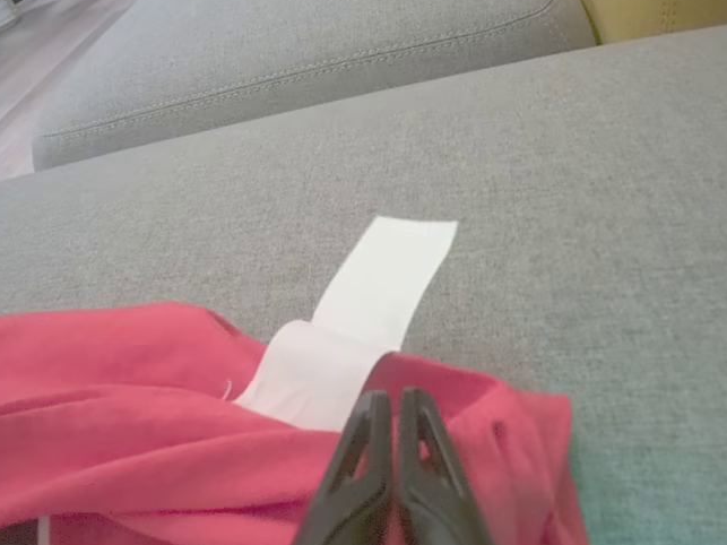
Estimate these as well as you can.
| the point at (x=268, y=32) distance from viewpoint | 55 centimeters |
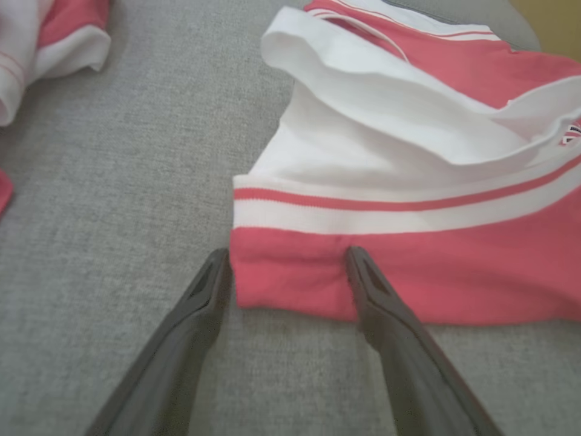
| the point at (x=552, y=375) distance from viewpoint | 11 centimeters |
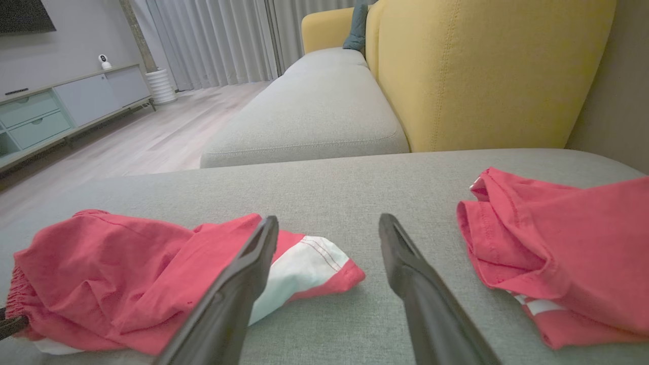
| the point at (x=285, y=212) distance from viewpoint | 31 centimeters |
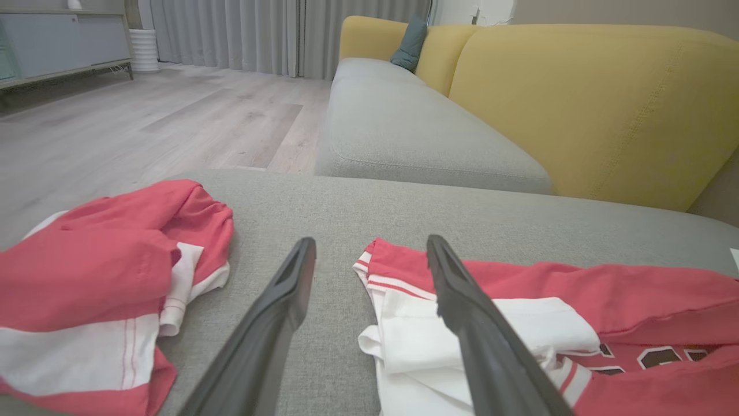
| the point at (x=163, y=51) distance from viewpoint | 316 centimeters |
